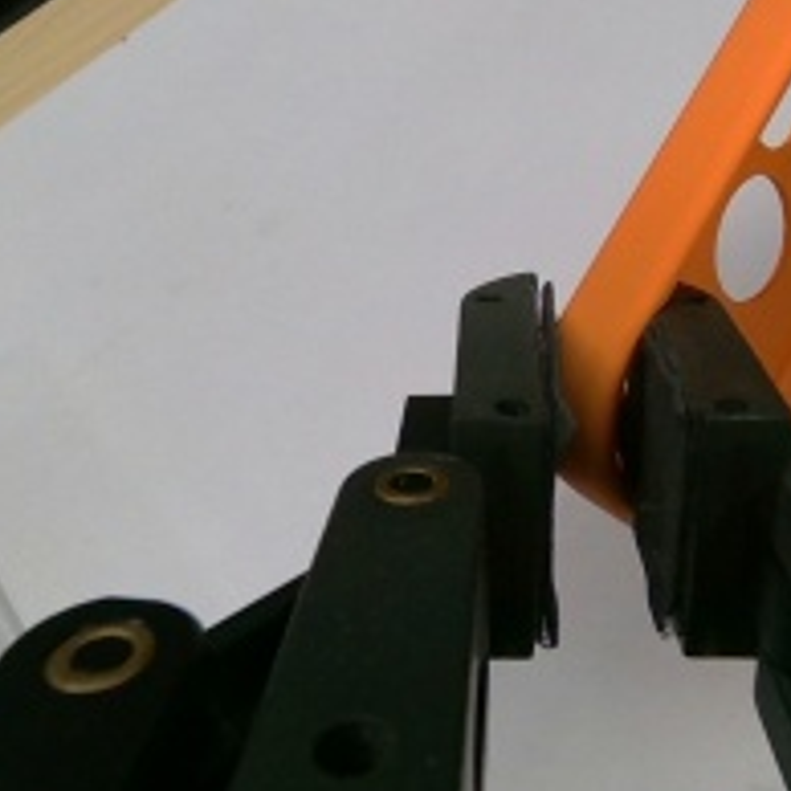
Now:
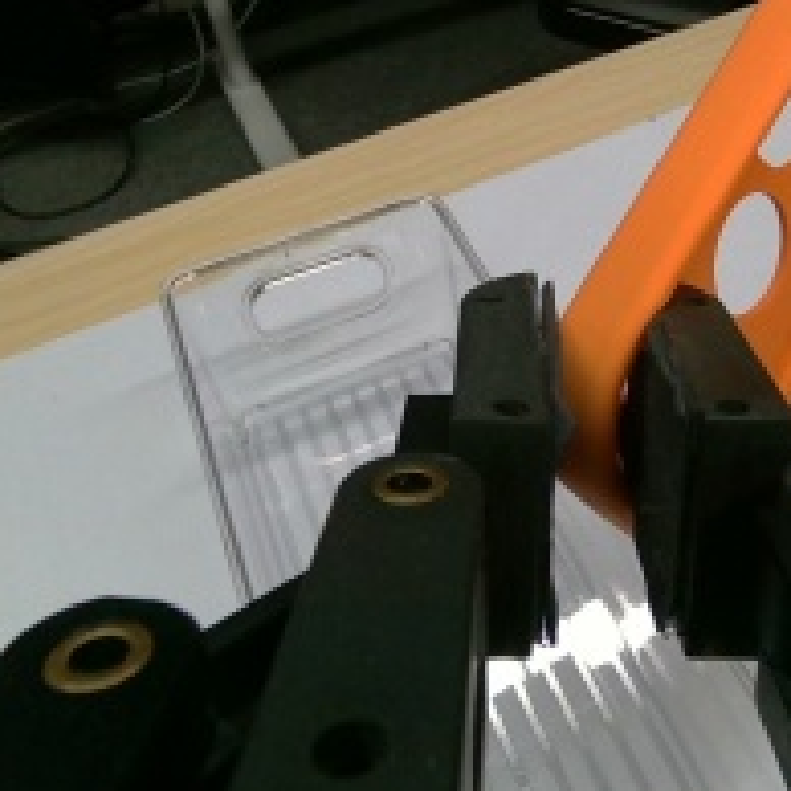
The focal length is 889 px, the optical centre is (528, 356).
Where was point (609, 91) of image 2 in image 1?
[103, 9]
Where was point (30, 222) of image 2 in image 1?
out of view
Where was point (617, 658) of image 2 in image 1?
hidden
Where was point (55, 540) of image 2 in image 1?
out of view
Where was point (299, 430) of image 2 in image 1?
out of view
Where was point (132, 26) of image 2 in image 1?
out of view
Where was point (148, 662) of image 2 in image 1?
on the gripper
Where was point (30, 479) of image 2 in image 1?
out of view
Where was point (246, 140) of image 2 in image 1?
out of view
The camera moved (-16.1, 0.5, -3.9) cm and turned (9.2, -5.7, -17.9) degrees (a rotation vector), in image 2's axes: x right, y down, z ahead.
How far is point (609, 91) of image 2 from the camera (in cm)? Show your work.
In image 1: (103, 9)
Lens distortion: small
Without the rotation = (103, 9) rotated by (-9.2, 5.7, 17.9) degrees = (319, 83)
Parallax in x = 319 - 609 = -290 px
Pixels from centre = 319 - 528 = -209 px
Depth = (focal length * move right - pixels from centre * move ahead) / parallax = (889 * (-16.1) - (-209) * (-3.9)) / (-290) = (-14312.9 - 815.1) / (-290) = -15128 / (-290) = 52.2 cm
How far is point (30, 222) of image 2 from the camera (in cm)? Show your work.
In image 1: out of view, so can't triangulate
Estimated depth ≈ 147.4 cm
